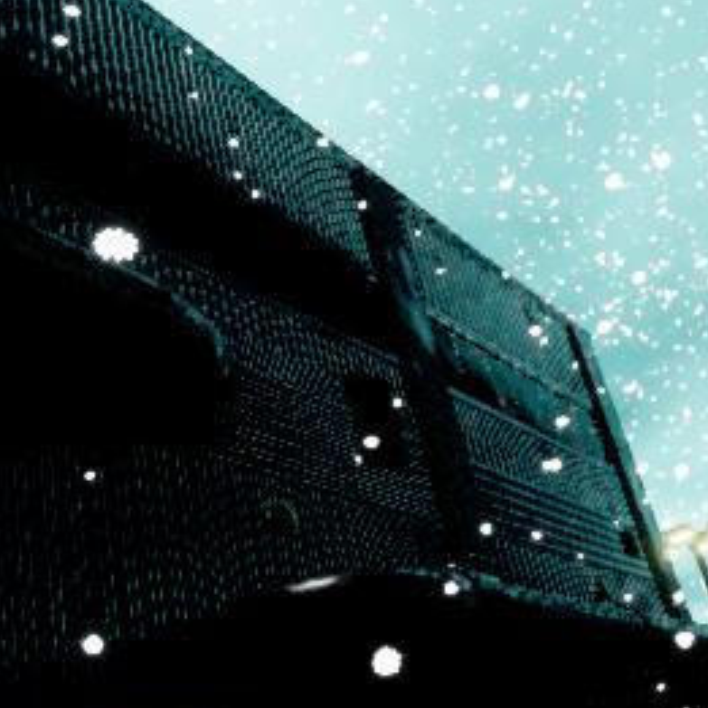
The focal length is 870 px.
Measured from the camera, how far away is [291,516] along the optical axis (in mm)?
9949

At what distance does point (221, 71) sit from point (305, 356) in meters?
4.90

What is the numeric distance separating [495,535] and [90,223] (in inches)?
291

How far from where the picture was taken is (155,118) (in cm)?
1262

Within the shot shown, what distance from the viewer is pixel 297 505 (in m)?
10.4

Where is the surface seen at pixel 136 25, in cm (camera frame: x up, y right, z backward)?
(437, -287, -1351)

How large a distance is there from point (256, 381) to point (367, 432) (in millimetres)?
1828

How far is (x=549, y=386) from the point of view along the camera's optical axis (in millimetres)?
19119

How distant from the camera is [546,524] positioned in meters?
15.3

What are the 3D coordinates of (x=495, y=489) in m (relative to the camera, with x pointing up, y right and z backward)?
(-2.31, 2.41, -14.50)

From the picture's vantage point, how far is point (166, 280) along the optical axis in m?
10.9

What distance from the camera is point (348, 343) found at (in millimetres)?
13347

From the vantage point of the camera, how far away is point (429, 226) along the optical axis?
18.0 meters

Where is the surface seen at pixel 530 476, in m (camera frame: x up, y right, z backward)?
(-2.28, 3.31, -15.87)

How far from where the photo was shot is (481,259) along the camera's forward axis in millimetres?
19117
